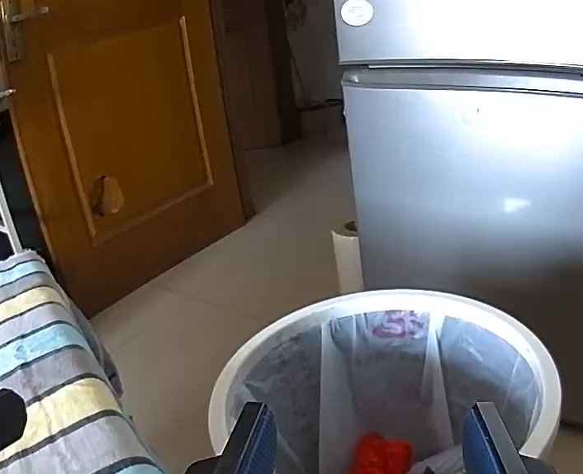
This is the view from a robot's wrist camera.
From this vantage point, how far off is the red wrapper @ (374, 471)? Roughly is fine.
0.39 m
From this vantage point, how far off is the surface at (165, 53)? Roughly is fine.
1.58 m
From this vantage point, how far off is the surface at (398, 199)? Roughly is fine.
0.82 m
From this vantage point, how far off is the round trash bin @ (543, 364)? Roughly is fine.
0.31 m
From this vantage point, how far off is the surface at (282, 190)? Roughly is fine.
2.33 m
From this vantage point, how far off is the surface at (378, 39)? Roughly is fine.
0.74 m
